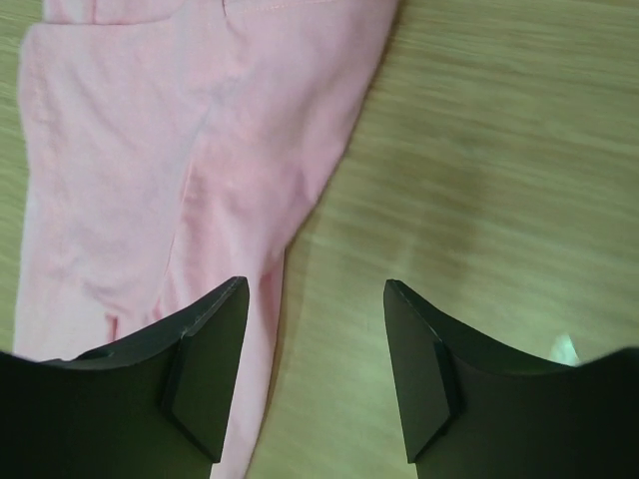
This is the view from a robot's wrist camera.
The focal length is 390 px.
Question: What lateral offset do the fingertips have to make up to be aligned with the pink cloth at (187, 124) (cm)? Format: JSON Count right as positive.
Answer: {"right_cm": -8.3}

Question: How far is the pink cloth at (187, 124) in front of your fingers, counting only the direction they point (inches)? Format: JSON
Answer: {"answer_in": 5.2}

